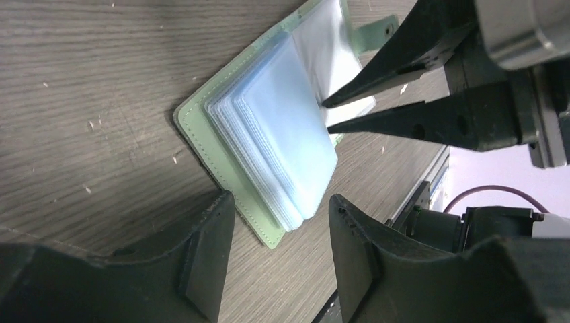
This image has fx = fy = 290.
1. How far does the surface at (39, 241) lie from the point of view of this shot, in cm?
approximately 9.1 centimeters
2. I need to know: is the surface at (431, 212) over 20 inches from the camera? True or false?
false
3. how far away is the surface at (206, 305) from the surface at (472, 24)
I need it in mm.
approximately 136 millimeters
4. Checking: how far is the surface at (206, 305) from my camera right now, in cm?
approximately 9.6 centimeters
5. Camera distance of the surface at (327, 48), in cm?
approximately 20.1 centimeters
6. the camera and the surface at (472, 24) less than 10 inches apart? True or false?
true
